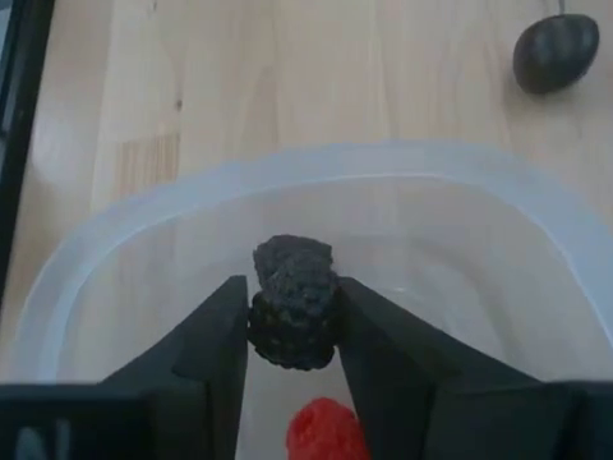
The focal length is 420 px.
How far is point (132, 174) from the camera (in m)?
0.20
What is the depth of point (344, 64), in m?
0.18
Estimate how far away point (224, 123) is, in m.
0.19
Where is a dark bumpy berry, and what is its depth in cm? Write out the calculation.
Position in the image: (294, 276)
Edge pixels: (291, 368), (300, 236)
Size in the image = √((300 − 291)² + (368 − 236)²) = 132 px
True size ≈ 3.3 cm
Depth = focal length × true size / size in the image = 420 × 3.3 / 132 = 10.5 cm
